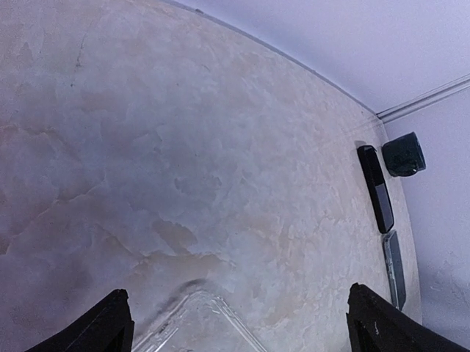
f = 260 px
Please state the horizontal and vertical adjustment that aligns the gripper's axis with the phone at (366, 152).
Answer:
right 21.5 cm; down 4.9 cm
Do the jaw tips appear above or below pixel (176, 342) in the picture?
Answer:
above
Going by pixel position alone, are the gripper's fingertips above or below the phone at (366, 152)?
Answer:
below
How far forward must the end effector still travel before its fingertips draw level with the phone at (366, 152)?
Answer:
30.6 cm
